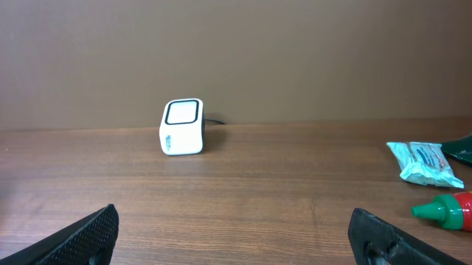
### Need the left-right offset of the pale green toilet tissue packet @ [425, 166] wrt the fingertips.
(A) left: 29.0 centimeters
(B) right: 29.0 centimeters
B

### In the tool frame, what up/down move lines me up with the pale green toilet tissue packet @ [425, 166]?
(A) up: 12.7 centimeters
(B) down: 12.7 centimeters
B

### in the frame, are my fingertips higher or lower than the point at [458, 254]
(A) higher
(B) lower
A

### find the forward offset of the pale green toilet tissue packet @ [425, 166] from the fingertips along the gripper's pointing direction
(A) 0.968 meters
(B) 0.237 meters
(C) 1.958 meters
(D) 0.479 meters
B

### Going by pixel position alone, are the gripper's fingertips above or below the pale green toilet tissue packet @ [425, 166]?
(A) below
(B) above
A

